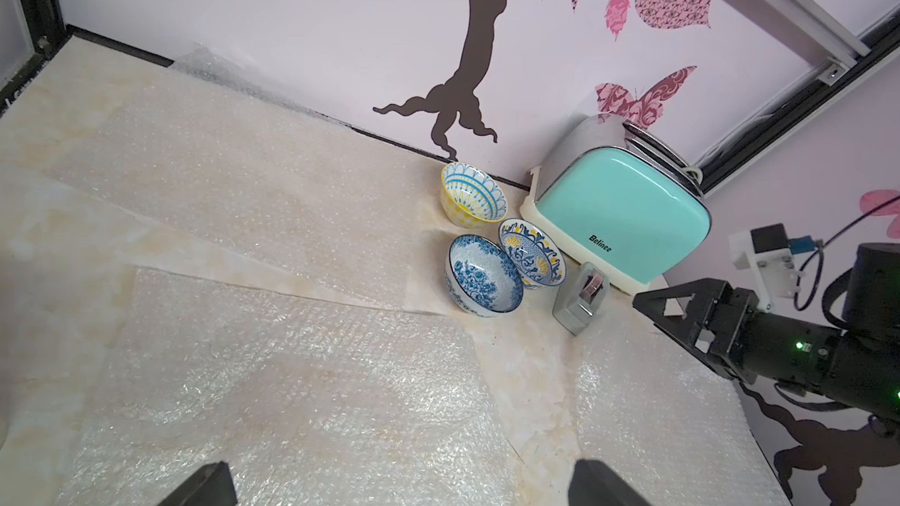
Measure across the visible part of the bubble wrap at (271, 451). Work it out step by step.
Actual size ~ 39.0 cm
Opposite edges: (81, 439), (512, 467)
Size in pixels = sqrt((512 - 81)**2 + (467 - 439)**2) = 432 px
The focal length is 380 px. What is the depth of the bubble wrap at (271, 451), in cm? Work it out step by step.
Distance = focal length * actual size / size in pixels = 380 * 39.0 / 432 = 34.3 cm
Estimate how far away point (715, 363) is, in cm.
35.9
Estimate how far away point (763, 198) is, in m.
0.740
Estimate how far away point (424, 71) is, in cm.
62.2
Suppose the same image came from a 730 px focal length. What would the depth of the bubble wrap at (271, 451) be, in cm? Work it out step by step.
Distance = focal length * actual size / size in pixels = 730 * 39.0 / 432 = 65.9 cm
